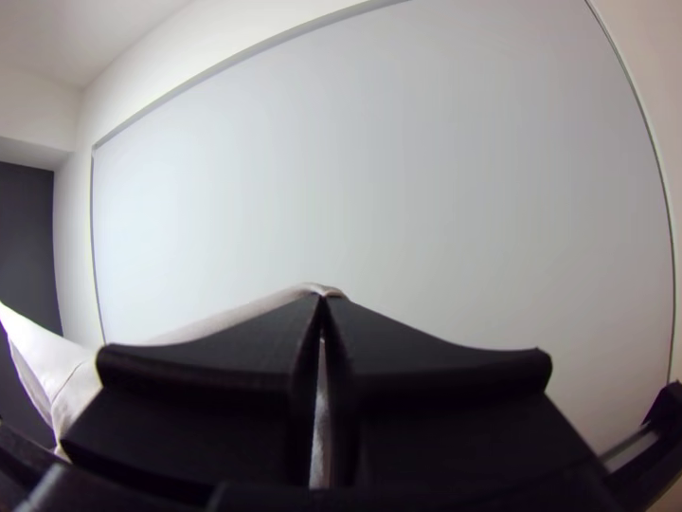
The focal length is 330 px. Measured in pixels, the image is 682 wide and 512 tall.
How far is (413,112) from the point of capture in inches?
24.53

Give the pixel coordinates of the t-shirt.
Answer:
(50, 355)

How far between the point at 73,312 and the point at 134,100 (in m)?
1.055

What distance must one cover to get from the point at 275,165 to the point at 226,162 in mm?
154

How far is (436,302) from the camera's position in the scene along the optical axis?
2.072 ft

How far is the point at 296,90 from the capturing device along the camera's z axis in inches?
28.16

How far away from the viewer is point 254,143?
0.760 metres

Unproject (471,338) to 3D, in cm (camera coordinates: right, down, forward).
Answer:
(26.3, 17.1, 61.1)

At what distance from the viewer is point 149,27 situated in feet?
3.108

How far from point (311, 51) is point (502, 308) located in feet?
2.435

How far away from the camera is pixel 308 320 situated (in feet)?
0.246

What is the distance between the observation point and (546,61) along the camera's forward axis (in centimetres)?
50.7

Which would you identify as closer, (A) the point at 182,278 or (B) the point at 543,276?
(B) the point at 543,276

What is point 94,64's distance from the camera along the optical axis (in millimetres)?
1045

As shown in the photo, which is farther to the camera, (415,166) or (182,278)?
(182,278)

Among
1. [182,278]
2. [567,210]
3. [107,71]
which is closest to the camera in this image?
[567,210]

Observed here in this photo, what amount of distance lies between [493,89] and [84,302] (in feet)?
5.475

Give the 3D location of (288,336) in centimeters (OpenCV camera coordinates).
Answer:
(-1.0, 1.6, 6.3)
